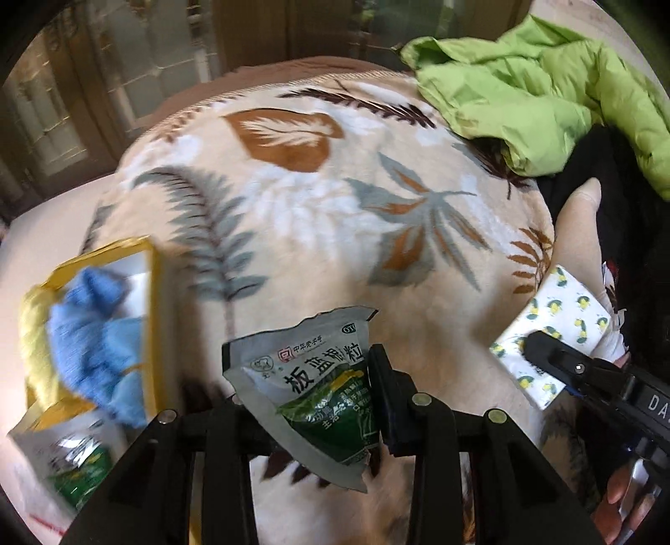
**Question:** When you look at this picture and think about how far things are from the camera, which would you say is nearer, the packet at (318, 394) or the spot at pixel (419, 273)? Answer in a sentence.
**Answer:** In the comparison between the packet at (318, 394) and the spot at pixel (419, 273), the closer to the camera is the packet at (318, 394).

**Question:** Is the blanket at (292, 201) in front of the spot at pixel (327, 451), as seen from the camera? Yes or no?
**Answer:** No.

**Question:** In this picture, how far from the camera is the spot at pixel (378, 83)? Answer in a sentence.
**Answer:** The camera is separated from the spot at pixel (378, 83) by 11.8in.

**Question:** distance from the packet at (318, 394) to the spot at pixel (248, 198)? Answer in a sentence.
**Answer:** Between the packet at (318, 394) and the spot at pixel (248, 198), the distance is 7.2in.

**Question:** Seen from the camera, which is farther off, the spot at pixel (199, 154) or the spot at pixel (431, 101)? Answer in a sentence.
**Answer:** Out of the spot at pixel (199, 154) and the spot at pixel (431, 101), the one further from the camera is the spot at pixel (431, 101).

**Question:** How far does the spot at pixel (248, 198) lie from the point of view of this shot? Answer in a sentence.
**Answer:** Judging by eye, the spot at pixel (248, 198) is 8.3in from the camera.

